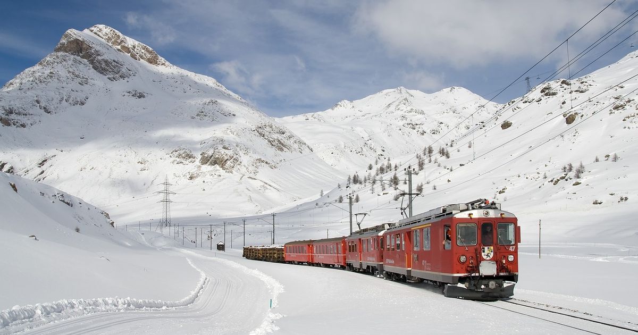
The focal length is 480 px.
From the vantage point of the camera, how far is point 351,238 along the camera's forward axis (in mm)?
38281

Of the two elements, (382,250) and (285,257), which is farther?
(285,257)

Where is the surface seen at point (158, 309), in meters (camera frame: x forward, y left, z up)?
(17.14, 5.74, -5.09)

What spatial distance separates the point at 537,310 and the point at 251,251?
58.4 metres

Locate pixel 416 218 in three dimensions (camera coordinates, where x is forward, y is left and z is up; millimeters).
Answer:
(23266, -4715, -2493)

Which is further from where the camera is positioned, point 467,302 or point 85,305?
point 467,302

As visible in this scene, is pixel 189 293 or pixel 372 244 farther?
pixel 372 244

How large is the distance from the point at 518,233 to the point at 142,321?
45.7ft

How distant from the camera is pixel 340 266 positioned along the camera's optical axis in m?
45.1

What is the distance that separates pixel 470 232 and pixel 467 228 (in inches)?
6.8

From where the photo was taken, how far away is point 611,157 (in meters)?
72.4

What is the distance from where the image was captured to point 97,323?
42.9ft

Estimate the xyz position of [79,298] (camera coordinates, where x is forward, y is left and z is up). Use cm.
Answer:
(1494, 747, -407)

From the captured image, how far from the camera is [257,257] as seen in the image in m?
66.6

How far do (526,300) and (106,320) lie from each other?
46.3 feet

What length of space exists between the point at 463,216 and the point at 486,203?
152cm

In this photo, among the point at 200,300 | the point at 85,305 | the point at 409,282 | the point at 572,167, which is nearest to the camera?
the point at 85,305

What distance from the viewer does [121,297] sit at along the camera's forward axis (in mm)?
16906

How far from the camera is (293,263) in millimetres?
59875

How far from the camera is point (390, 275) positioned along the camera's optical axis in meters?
28.9

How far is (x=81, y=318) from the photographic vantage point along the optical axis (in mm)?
13273

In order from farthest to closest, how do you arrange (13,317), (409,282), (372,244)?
(372,244)
(409,282)
(13,317)

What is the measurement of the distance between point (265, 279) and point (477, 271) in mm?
17700
